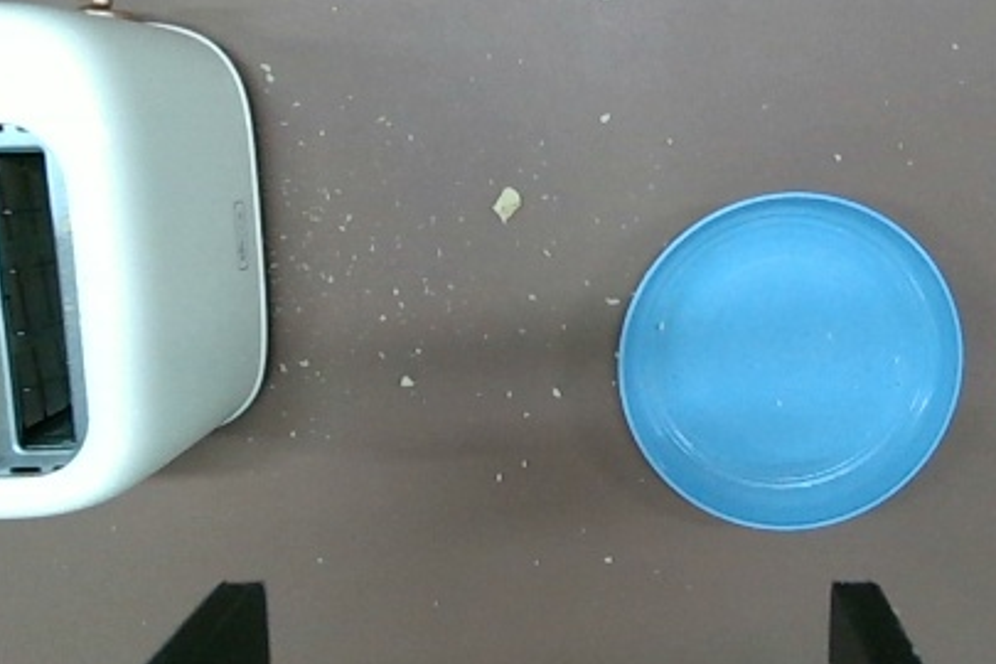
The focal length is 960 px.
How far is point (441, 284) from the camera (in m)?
0.560
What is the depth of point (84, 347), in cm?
39.7
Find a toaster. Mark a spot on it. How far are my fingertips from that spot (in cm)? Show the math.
Where the fingertips would meet: at (553, 602), depth: about 16.4 cm
Toaster: at (82, 134), depth: about 38.9 cm
Ahead = object depth - fingertip depth = 38.9 - 16.4 = 22.5 cm
Right of the fingertips: about -20.8 cm
Down from the fingertips: about -10.7 cm
Straight-line distance = sqrt(ahead^2 + right^2 + down^2) = sqrt(22.5^2 + (-20.8)^2 + (-10.7)^2) = 32.5 cm
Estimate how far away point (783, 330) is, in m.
0.562
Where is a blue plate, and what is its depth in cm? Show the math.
Location: (793, 352)
Edge pixels: (620, 361), (962, 361)
Apparent span = 962 - 620 = 342 px
True span: about 19.7 cm
Distance = focal length * true span / apparent span = 960 * 19.7 / 342 = 55.3 cm
